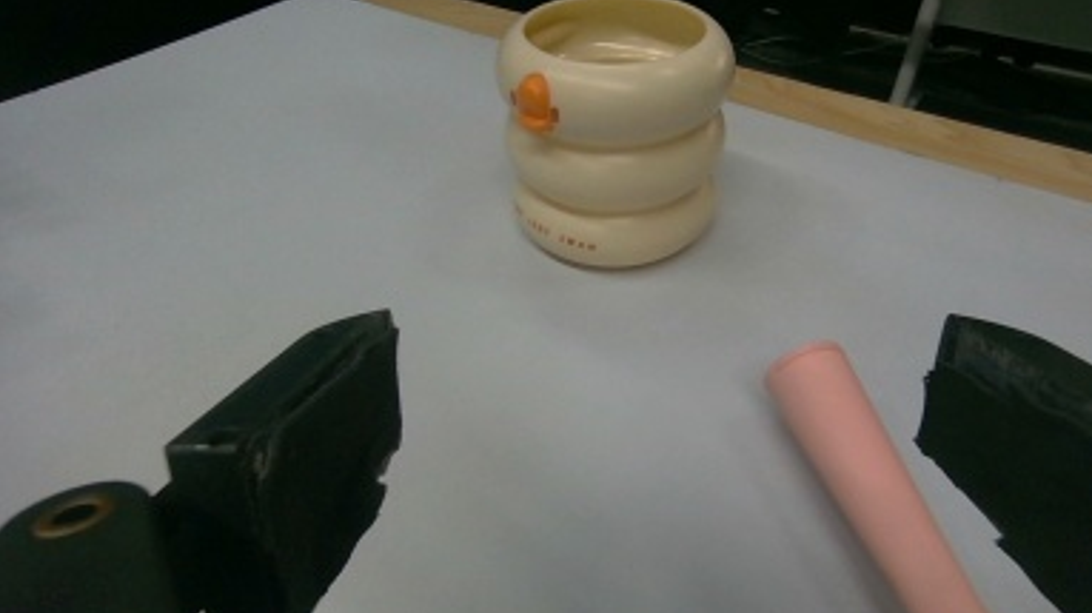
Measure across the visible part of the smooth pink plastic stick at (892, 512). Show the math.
Physical size: about 2.2 cm
Endpoints: (857, 534), (920, 495)
Size in pixels = sqrt((920 - 857)^2 + (534 - 495)^2) = 74 px
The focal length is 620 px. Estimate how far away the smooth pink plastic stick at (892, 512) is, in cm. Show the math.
Distance = focal length * physical size / size in pixels = 620 * 2.2 / 74 = 18.4 cm
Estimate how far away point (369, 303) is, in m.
0.285
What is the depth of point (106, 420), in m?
0.243
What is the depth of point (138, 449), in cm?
23.3
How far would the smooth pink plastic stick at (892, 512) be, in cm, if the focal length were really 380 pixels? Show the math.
Distance = focal length * physical size / size in pixels = 380 * 2.2 / 74 = 11.3 cm
